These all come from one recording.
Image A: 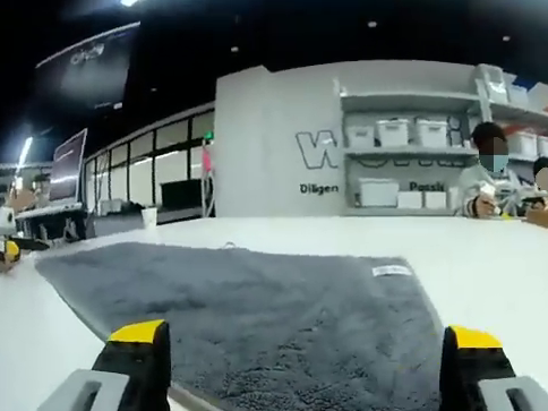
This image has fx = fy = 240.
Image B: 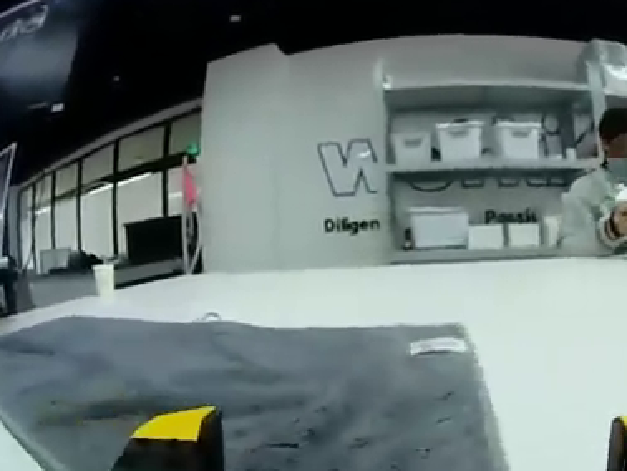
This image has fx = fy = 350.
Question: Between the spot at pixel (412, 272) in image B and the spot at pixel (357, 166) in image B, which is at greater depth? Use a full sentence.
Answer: Between the spot at pixel (412, 272) in image B and the spot at pixel (357, 166) in image B, the one lying at greater depth is the spot at pixel (357, 166) in image B.

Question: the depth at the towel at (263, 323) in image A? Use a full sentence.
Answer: In camera coordinates, the towel at (263, 323) in image A has a depth of 0.7 feet.

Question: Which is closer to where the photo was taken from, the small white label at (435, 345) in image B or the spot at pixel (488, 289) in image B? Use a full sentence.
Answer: Measured from the camera, the closer of the small white label at (435, 345) in image B and the spot at pixel (488, 289) in image B is the small white label at (435, 345) in image B.

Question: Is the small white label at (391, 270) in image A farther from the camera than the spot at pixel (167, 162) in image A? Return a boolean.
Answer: false

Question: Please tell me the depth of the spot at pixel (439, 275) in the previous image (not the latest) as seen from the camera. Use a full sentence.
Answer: The spot at pixel (439, 275) in the previous image (not the latest) appears at a camera distance of 0.9 feet.

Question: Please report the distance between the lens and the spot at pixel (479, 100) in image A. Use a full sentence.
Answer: The estimated depth of the spot at pixel (479, 100) in image A from the camera is 4.9 feet.

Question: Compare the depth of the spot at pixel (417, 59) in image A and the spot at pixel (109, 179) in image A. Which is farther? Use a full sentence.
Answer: Of the spot at pixel (417, 59) in image A and the spot at pixel (109, 179) in image A, the camera is farther from the spot at pixel (109, 179) in image A.

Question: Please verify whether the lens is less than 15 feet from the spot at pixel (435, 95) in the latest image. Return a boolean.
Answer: true

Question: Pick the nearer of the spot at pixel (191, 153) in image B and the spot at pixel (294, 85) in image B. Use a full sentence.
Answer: Looking at the spot at pixel (191, 153) in image B and the spot at pixel (294, 85) in image B, the camera sits closer to the spot at pixel (294, 85) in image B.

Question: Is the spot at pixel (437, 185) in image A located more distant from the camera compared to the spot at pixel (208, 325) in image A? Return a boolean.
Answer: true

